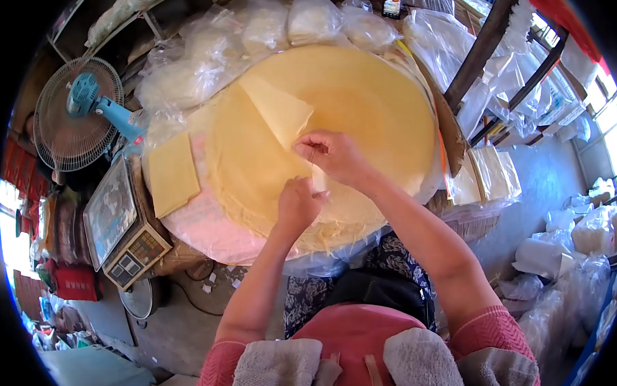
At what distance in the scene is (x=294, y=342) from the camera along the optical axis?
0.689ft

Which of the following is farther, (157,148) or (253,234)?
(157,148)

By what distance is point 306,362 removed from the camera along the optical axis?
0.170 meters

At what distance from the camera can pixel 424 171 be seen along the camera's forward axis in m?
0.432

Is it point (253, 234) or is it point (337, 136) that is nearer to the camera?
point (337, 136)

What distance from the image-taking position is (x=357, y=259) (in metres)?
0.519

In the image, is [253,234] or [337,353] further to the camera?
[253,234]

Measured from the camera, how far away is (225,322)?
0.878 ft

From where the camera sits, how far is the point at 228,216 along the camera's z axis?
0.429 metres

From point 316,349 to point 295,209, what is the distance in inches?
8.41

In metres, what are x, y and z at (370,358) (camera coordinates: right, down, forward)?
(0.077, 0.213, 0.198)

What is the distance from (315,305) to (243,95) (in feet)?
1.850

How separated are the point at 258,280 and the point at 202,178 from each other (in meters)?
0.294

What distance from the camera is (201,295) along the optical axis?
2.829 ft

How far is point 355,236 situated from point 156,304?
1017 millimetres

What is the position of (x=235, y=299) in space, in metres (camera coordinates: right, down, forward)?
(-0.117, 0.167, 0.285)

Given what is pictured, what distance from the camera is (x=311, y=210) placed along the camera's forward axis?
348 millimetres

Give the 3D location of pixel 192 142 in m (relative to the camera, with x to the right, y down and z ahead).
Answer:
(-0.311, -0.138, 0.491)

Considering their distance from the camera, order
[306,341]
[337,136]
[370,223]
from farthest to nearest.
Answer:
[370,223]
[337,136]
[306,341]

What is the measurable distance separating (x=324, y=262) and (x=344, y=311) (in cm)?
13.1

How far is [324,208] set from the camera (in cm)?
42.1

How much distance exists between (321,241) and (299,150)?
0.646ft

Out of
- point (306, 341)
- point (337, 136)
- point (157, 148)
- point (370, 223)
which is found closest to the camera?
point (306, 341)
